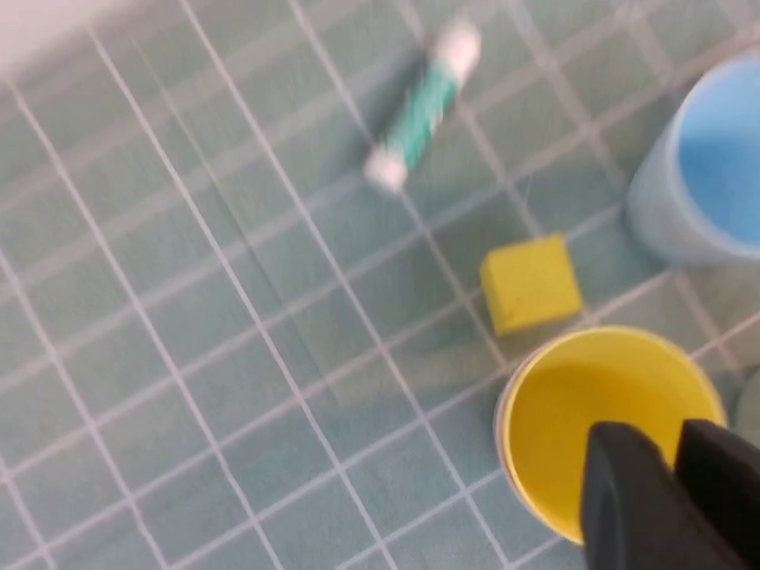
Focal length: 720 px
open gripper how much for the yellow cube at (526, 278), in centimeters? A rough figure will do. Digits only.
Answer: 4
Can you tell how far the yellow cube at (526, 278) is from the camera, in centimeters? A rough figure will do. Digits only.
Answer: 32
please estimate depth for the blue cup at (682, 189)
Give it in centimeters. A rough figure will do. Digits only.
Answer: 28
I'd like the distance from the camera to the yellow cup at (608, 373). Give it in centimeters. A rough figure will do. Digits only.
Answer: 31
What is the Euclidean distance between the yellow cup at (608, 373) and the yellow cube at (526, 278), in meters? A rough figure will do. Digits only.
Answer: 0.05
